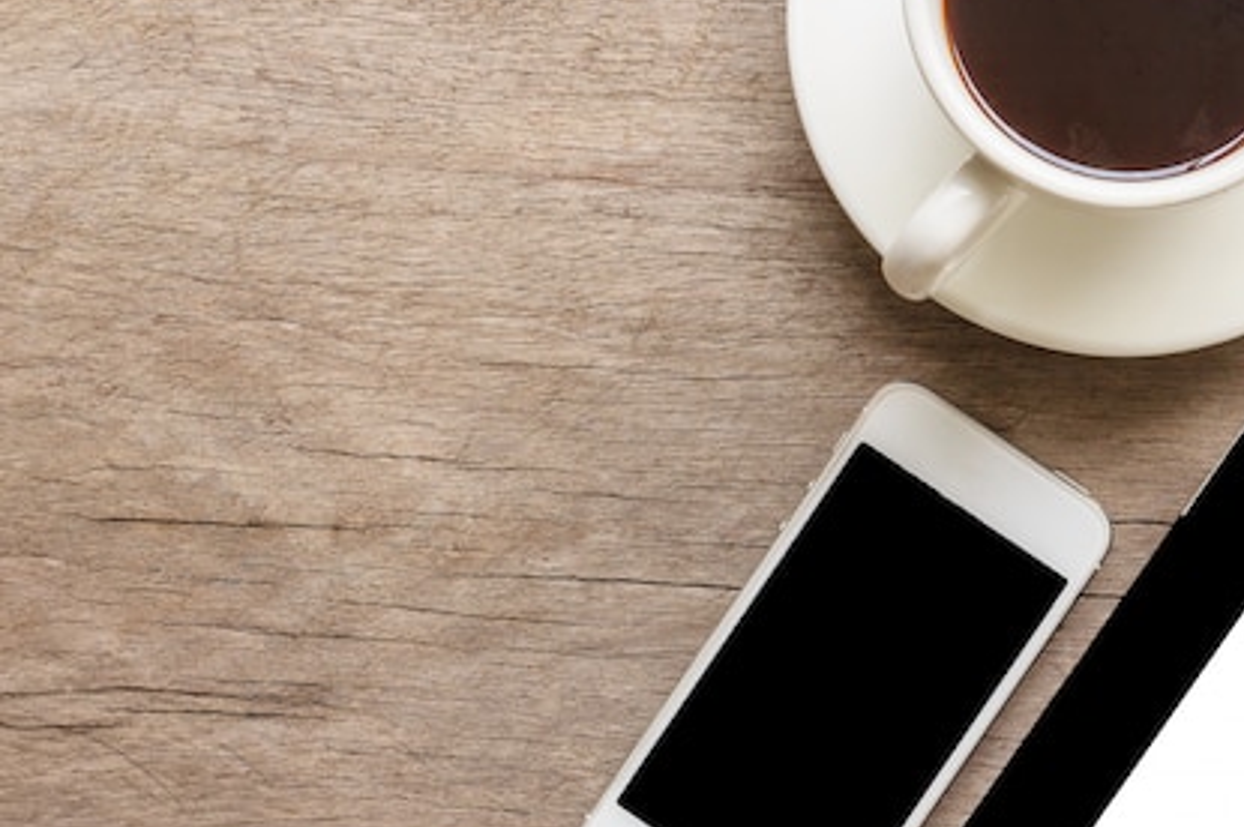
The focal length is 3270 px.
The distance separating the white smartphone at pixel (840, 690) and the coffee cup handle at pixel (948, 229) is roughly 11.6 cm.
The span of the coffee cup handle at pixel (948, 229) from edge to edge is 1.4 cm.
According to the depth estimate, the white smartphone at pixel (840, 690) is 70.1 cm from the camera.
